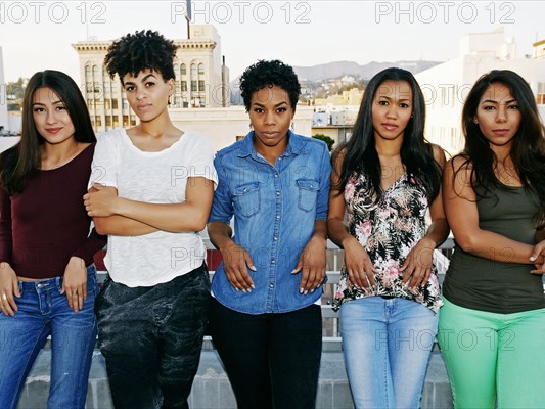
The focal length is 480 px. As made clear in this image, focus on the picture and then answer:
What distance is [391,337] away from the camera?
7.55 ft

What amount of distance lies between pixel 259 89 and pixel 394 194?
0.85 m

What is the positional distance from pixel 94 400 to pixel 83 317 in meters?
0.83

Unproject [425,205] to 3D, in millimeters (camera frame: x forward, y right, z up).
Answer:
(2415, 770, -2)

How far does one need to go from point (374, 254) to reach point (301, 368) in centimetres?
65

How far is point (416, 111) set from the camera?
2473 mm

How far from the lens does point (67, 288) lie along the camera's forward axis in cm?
231

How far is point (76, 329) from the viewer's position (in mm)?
2329

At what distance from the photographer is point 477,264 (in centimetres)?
236

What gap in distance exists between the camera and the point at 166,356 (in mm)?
2274

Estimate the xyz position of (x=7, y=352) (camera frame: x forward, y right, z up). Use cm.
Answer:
(225, -124, -69)

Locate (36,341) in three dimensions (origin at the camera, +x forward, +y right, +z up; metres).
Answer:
(2.35, -1.16, -0.67)

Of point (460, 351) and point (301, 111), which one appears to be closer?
point (460, 351)

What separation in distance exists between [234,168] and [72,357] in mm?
1209

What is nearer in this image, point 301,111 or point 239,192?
point 239,192

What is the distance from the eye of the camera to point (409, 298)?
2.32 metres

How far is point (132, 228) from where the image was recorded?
2189 millimetres

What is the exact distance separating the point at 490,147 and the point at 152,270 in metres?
1.83

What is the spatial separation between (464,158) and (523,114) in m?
0.35

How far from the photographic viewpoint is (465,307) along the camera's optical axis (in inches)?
91.2
